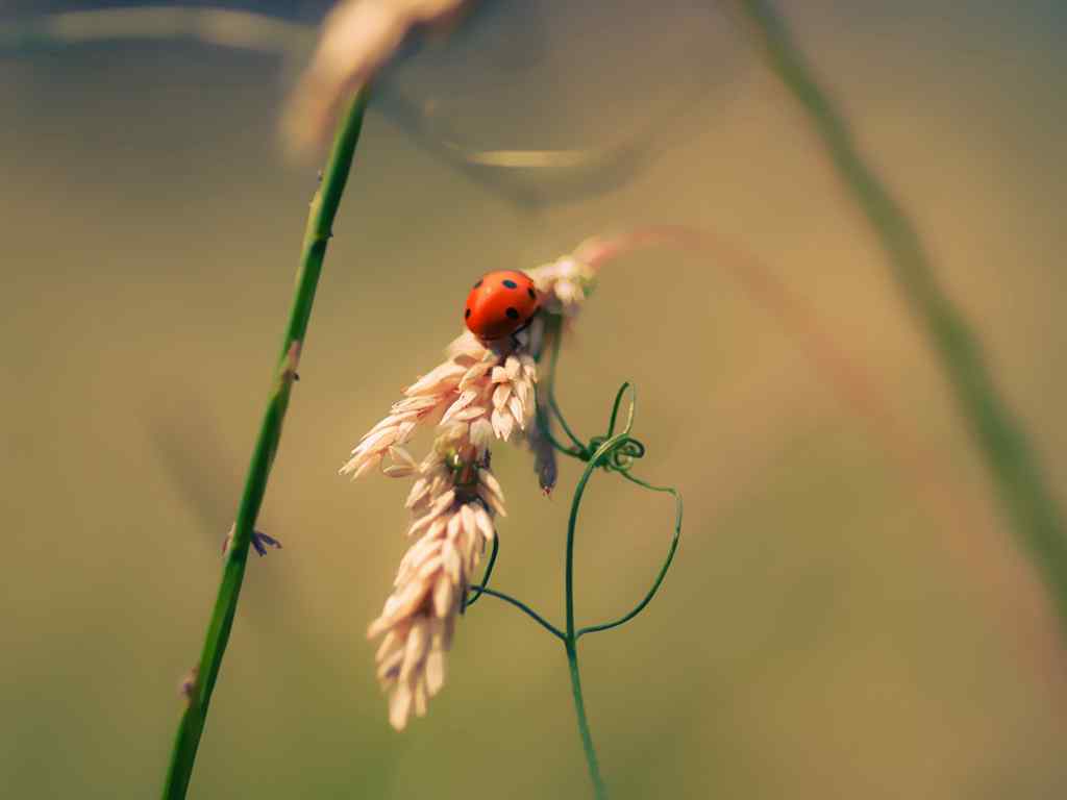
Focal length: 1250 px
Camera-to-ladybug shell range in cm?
10.4 centimeters
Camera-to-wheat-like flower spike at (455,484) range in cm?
8.9 centimeters
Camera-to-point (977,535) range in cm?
13.8 centimeters
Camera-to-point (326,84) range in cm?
9.2 centimeters
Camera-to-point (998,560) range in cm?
13.3 centimeters
